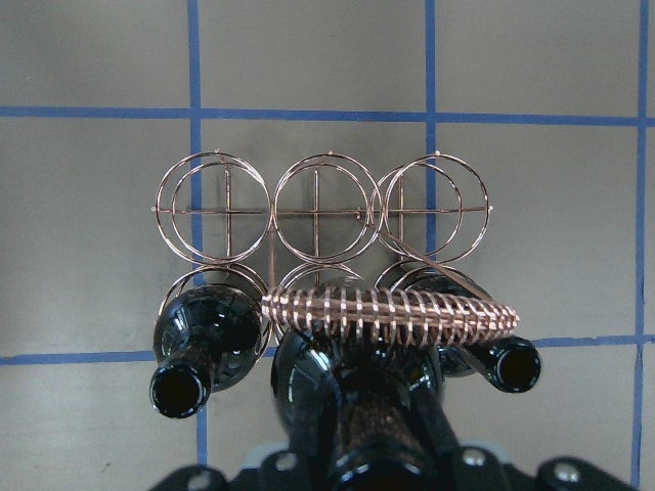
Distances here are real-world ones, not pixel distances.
distance between the spot at pixel x=522, y=305 and the spot at pixel x=415, y=235 ... 14.0 cm
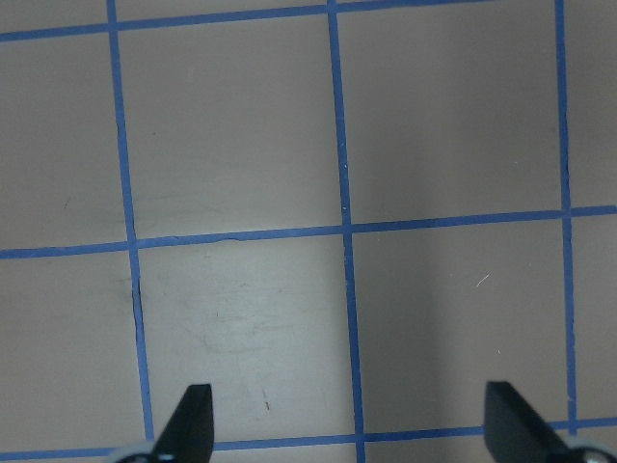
distance between the spot at pixel x=127, y=15 and the spot at pixel x=125, y=117 ... 10.9 cm
